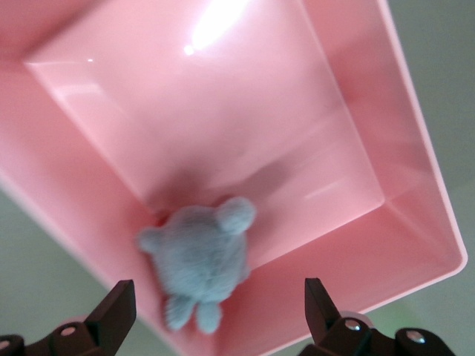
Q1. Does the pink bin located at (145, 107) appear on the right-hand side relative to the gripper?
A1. No

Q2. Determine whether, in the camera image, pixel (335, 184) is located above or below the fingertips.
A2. Pixel (335, 184) appears above the fingertips in the camera image.

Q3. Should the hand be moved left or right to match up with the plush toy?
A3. Hmm, left.

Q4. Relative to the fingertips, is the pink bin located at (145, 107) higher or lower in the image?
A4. In the image, the pink bin located at (145, 107) appears higher than the fingertips.

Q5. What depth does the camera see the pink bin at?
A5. Maybe 259 mm.

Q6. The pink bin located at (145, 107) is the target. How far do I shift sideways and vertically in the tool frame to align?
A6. You'd move 73 mm left and 112 mm up.

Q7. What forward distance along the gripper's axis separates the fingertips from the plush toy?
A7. The plush toy is 80 mm ahead.

